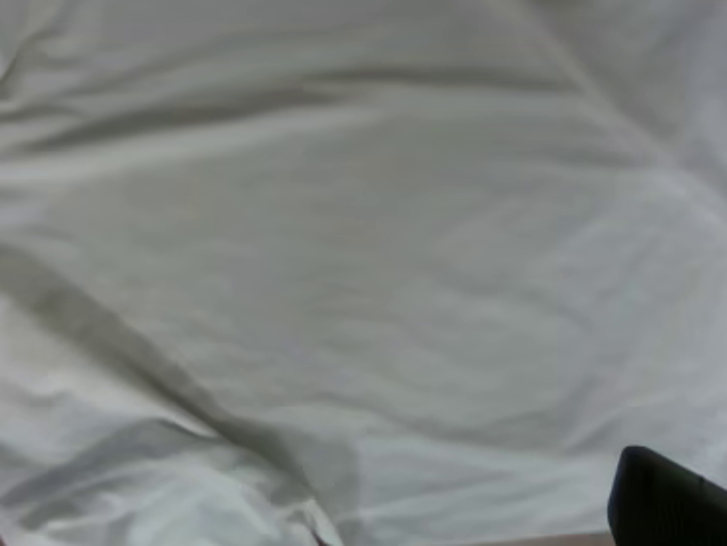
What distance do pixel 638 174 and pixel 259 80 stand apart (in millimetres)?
228

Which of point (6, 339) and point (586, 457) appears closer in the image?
point (6, 339)

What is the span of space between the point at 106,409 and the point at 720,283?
0.377 meters

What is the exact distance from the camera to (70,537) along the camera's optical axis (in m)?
0.351

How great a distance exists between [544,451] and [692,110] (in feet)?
0.733

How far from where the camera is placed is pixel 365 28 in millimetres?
350

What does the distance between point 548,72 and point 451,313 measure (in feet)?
0.488

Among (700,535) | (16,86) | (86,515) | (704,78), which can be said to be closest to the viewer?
(700,535)

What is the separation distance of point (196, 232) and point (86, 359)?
0.093 m

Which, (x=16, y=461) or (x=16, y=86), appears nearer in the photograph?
(x=16, y=86)

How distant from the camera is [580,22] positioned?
14.65 inches

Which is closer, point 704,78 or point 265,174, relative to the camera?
point 265,174

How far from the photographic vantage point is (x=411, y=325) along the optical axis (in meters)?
0.388

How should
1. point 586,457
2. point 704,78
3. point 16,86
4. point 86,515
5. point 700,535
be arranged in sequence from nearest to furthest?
point 700,535, point 16,86, point 86,515, point 704,78, point 586,457

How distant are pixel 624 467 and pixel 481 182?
0.295 meters

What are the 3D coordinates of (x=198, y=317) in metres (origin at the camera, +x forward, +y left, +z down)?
(0.364, 0.095, 0.026)

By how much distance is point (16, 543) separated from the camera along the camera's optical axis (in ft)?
1.125

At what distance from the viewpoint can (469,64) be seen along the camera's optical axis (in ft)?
1.196

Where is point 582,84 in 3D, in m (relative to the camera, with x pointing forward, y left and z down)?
(0.379, -0.124, -0.108)

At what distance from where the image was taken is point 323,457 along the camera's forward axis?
1.295 feet

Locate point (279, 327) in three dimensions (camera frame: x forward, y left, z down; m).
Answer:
(0.374, 0.049, 0.032)

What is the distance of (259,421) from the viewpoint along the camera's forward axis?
1.256ft

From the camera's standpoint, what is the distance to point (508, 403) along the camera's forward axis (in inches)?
16.12
